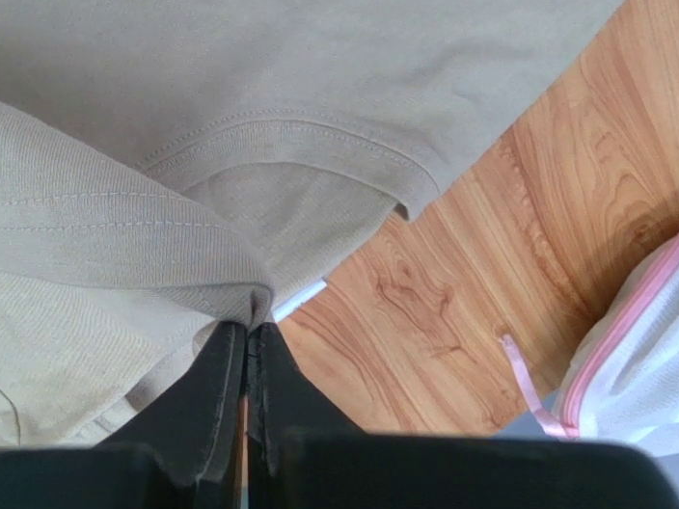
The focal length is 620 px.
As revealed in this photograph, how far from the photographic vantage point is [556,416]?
0.38m

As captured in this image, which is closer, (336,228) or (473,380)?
(336,228)

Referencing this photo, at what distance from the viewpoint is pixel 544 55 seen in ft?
0.90

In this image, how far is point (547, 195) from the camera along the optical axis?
33.5cm

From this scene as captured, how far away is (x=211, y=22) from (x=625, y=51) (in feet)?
0.64

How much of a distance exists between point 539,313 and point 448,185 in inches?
5.71

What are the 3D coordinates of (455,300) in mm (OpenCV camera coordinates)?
(61, 25, 350)

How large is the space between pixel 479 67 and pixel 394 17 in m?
0.04

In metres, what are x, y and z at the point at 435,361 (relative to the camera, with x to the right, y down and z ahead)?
(0.054, 0.062, 0.373)

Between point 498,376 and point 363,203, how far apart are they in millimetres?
194

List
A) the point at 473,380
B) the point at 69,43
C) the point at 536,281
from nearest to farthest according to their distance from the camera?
the point at 69,43 < the point at 536,281 < the point at 473,380

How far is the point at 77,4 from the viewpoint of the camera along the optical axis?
0.19 meters

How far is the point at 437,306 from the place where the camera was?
0.35 meters

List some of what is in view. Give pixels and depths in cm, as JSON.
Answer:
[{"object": "collar", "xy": [272, 152], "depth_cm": 24.8}]

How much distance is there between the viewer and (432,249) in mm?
321

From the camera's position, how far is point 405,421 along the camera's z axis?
15.47 inches

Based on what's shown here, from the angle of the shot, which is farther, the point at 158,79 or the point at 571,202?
the point at 571,202

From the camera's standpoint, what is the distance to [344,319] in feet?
1.06
